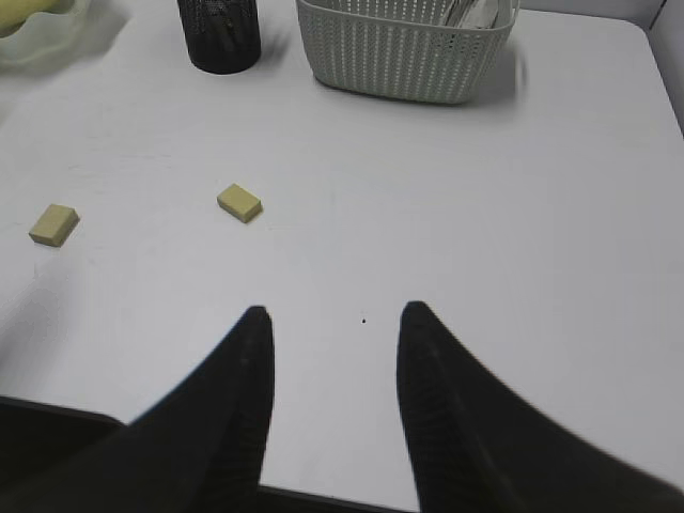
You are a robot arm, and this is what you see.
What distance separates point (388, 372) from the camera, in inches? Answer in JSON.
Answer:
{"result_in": 13.5}
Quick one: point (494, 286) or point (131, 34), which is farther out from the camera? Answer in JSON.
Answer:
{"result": "point (131, 34)"}
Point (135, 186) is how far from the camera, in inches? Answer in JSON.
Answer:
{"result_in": 17.2}
